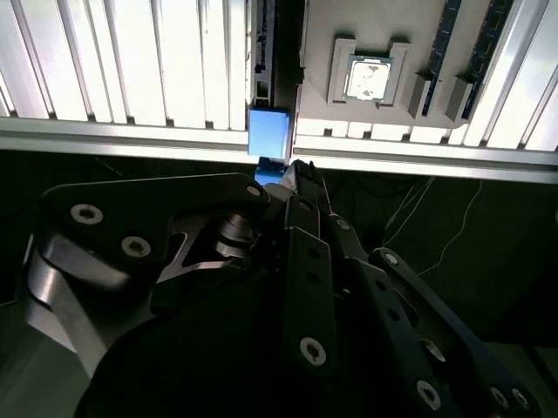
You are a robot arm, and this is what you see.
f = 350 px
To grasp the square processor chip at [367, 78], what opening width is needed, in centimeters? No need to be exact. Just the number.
4
